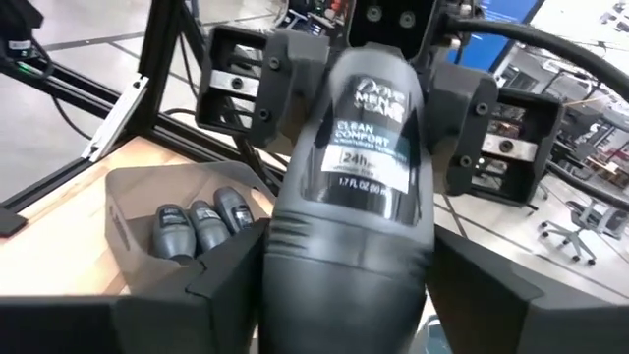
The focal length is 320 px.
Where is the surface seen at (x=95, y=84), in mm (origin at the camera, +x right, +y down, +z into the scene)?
(-402, -176, 583)

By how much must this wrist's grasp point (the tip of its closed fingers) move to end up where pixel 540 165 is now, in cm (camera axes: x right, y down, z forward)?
(10.0, -2.5, 4.6)

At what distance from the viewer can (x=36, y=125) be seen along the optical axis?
1761mm

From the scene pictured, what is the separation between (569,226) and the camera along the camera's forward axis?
13.923 ft

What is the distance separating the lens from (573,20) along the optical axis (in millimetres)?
4447

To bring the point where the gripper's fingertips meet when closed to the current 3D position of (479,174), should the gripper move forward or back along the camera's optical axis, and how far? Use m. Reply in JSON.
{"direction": "forward", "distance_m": 0.062}

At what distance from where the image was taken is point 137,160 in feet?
1.67

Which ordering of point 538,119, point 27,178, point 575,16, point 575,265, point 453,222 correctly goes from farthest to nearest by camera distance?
1. point 575,16
2. point 575,265
3. point 453,222
4. point 27,178
5. point 538,119

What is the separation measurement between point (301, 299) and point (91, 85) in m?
0.67

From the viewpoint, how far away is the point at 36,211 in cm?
36.4

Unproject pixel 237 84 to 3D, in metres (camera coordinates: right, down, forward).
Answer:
(-0.041, -0.051, 0.170)

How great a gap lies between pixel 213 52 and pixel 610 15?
618.7 centimetres

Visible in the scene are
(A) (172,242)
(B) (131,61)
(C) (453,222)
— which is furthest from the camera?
(C) (453,222)

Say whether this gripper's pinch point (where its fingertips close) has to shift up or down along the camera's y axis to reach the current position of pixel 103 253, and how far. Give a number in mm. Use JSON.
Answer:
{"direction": "down", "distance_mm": 65}

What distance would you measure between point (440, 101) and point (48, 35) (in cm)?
325.3

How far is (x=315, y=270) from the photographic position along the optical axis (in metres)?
0.08

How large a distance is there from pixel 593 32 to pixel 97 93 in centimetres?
607.5

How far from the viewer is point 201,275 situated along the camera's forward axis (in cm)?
6.6

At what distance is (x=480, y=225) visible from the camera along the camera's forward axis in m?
3.36

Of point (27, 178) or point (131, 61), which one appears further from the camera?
point (131, 61)

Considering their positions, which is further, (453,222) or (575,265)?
(575,265)

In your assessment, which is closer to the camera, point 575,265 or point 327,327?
point 327,327

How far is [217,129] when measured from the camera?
179 mm

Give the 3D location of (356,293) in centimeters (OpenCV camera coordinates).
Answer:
(1.0, 2.7, 7.5)

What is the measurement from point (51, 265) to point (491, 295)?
40.6 centimetres

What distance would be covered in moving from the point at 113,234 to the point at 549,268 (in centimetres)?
398.3

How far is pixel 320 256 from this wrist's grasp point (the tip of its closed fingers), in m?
0.03
